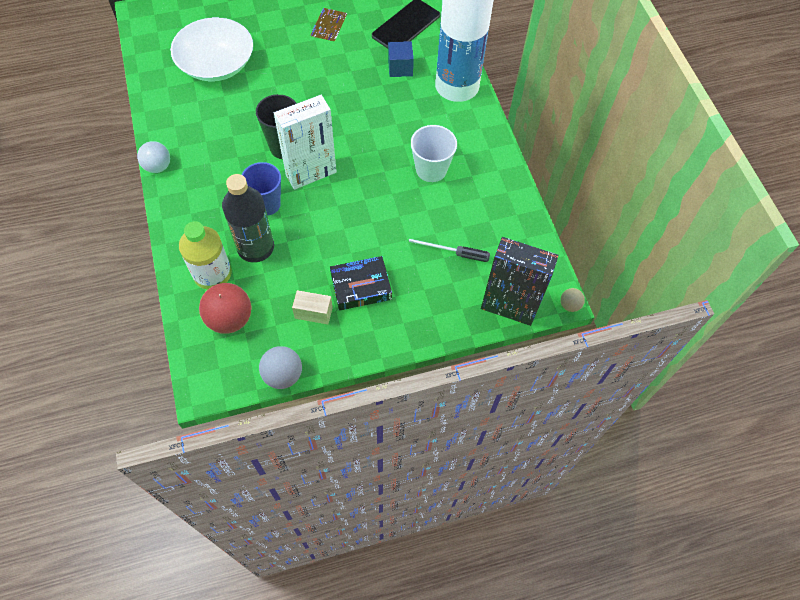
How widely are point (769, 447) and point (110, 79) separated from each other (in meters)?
2.232

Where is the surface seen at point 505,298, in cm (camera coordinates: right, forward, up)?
(17.0, 118.3, 0.2)

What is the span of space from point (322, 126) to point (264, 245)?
8.79 inches

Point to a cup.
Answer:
(264,183)

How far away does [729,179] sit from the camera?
128.6 centimetres

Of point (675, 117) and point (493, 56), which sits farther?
point (493, 56)

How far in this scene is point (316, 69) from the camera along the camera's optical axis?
1.482m

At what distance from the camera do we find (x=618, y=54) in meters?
1.556

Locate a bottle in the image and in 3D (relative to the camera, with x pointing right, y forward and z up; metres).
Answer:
[247,220], at (-0.241, 1.162, 0.126)

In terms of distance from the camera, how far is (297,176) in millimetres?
1319

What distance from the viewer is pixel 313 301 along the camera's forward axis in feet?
3.932

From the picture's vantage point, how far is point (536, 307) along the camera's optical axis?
3.845 feet

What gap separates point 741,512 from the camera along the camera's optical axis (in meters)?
1.797

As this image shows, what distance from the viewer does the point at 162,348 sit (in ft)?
6.438

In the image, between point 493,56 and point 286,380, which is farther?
point 493,56

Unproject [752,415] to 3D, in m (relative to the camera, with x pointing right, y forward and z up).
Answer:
(0.915, 1.910, -0.300)

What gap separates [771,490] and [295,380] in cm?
132.5

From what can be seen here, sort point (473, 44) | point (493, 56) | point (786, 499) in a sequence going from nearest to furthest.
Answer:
1. point (473, 44)
2. point (786, 499)
3. point (493, 56)

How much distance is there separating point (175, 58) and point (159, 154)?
24.0 cm
